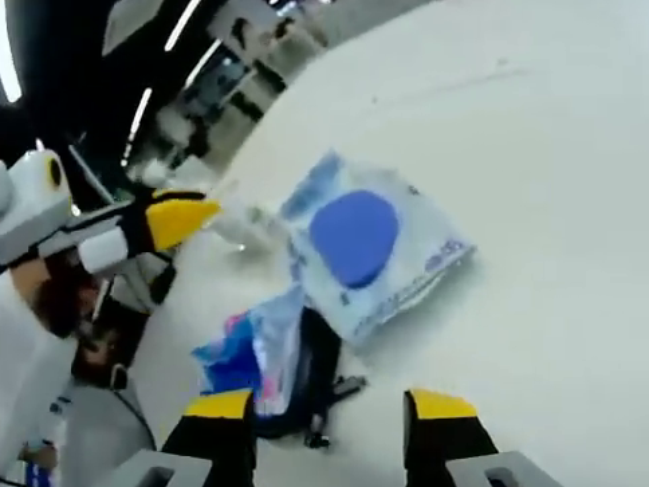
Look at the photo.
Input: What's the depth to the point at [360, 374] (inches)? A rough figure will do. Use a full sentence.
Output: In this image, the depth of the point at [360, 374] is roughly 7 in.
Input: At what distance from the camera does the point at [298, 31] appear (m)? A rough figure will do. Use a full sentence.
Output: Along the camera's viewing axis, the point at [298, 31] is 1.90 m out.
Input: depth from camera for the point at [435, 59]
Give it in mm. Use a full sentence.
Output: The point at [435, 59] appears at a camera distance of 346 mm.
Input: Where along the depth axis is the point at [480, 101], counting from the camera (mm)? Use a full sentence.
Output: The point at [480, 101] sits 235 mm from the camera.
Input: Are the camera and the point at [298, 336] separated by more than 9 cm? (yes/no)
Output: Yes
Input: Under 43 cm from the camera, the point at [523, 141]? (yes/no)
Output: Yes
